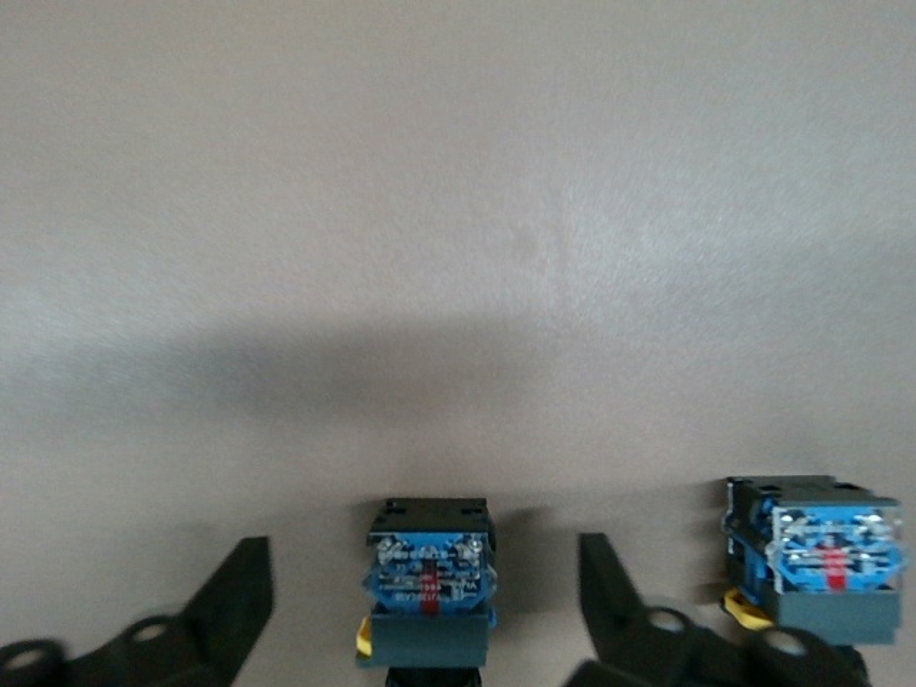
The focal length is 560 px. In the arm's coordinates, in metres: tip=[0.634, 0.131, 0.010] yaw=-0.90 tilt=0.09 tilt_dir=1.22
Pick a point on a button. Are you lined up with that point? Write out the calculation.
Button: at (431, 580)
Where the gripper would land: (424, 547)
Error right in the image ≈ 0.003 m
Error up in the image ≈ -0.004 m
Image right, in the arm's axes = (cos(yaw), sin(yaw)) = (cos(-0.90), sin(-0.90)) = (0.622, -0.783)
Image up, in the arm's axes = (-sin(yaw), cos(yaw)) = (0.783, 0.622)
Move = error right * image right + error up * image up = 0.003 * (0.622, -0.783) + (-0.004) * (0.783, 0.622) = (-0.001, -0.005) m
Goal = tip + move = (0.634, 0.131) + (-0.001, -0.005) = (0.633, 0.126) m
Distance to move = sqrt((-0.001)^2 + (-0.005)^2) = 0.005 m
Lined up (within 0.02 m)? 0.005 < 0.02, so yes
